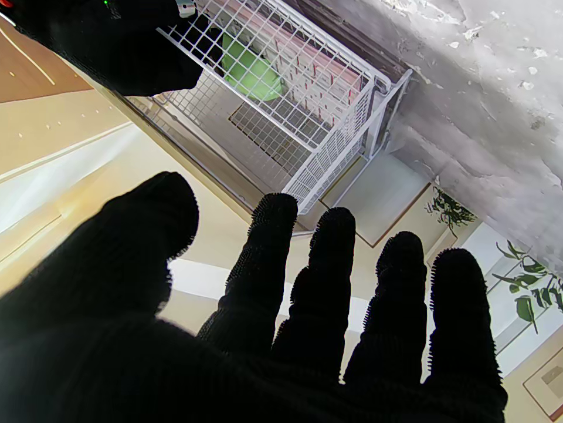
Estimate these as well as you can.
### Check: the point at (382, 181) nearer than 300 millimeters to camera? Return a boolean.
false

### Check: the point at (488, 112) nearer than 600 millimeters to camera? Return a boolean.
true

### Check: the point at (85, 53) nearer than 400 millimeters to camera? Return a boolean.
true

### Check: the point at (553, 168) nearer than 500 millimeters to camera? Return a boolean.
true

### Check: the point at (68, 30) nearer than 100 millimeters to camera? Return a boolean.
false

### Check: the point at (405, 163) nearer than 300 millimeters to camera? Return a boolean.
false

